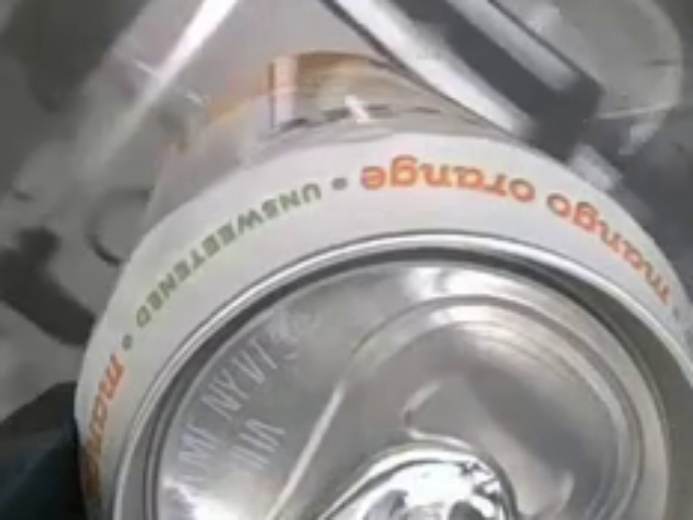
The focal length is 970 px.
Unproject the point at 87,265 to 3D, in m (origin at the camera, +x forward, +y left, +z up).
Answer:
(0.300, 0.082, -0.002)

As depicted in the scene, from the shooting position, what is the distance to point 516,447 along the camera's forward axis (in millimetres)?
88

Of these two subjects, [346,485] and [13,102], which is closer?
[346,485]

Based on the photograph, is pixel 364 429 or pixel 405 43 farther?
pixel 405 43

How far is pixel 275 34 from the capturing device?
296 millimetres

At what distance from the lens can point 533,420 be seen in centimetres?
8.8

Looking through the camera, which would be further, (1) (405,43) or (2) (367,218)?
(1) (405,43)

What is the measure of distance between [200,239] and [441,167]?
0.075 ft

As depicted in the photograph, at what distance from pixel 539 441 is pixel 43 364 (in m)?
0.243

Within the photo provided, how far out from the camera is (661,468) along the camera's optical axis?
0.090m

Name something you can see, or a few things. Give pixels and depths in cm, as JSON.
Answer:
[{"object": "orange can", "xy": [394, 444], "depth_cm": 8.6}]

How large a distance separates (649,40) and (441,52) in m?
0.067

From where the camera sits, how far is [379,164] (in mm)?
86

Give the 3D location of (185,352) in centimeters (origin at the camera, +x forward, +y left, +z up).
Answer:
(8.2, 1.4, -0.8)

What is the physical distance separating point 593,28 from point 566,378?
0.792ft

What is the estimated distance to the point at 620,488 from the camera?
91mm

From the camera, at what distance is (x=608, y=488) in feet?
0.297

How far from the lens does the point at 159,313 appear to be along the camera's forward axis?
0.281ft
